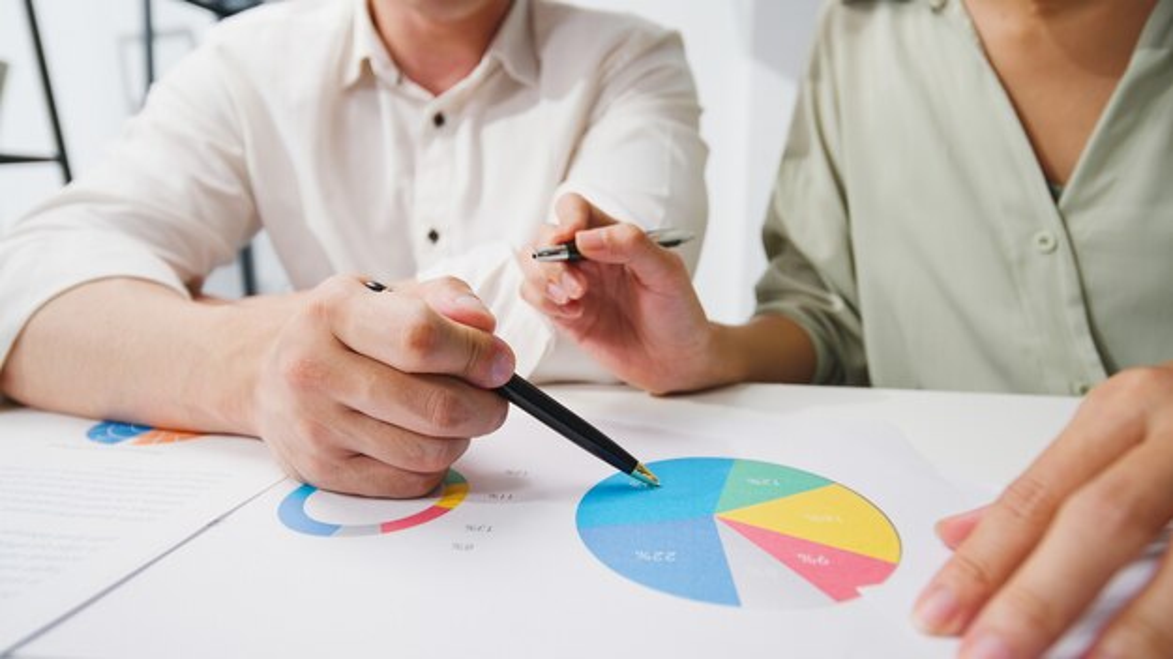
The black pen seen at (x=563, y=420) sits 27.2 centimeters from the camera.
